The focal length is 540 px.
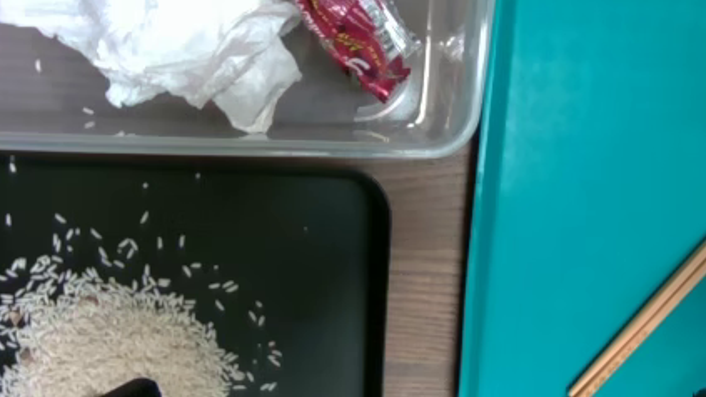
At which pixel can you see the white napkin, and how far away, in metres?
(159, 9), 0.258 metres

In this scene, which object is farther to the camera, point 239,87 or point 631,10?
point 631,10

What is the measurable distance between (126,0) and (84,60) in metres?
0.059

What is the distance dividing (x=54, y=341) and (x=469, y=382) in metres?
0.242

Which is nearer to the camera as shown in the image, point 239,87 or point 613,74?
point 239,87

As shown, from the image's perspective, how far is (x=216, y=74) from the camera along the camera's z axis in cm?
25.5

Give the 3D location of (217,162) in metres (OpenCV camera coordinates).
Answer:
(-0.073, -0.020, 0.314)

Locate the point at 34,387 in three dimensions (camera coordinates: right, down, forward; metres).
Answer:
(-0.182, 0.110, 0.334)

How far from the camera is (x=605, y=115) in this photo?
0.999 ft

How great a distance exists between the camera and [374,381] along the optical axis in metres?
0.330

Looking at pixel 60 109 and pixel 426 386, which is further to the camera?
pixel 426 386

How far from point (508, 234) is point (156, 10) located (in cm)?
21.6

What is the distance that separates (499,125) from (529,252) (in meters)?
0.079

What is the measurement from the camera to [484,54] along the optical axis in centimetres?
20.4

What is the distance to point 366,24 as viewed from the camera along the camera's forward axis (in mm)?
275

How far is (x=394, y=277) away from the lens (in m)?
0.323

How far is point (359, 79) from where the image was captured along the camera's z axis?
0.839 feet

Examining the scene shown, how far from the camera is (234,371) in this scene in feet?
1.088
